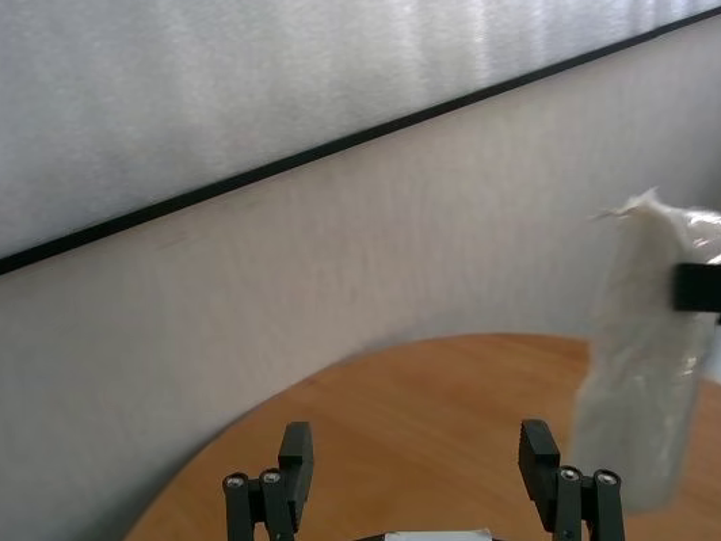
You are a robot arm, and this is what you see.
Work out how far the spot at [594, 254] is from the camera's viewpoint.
82.6 centimeters
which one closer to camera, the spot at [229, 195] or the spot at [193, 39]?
the spot at [193, 39]
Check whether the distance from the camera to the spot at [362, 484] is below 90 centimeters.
yep
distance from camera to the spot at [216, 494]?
48.0 centimeters
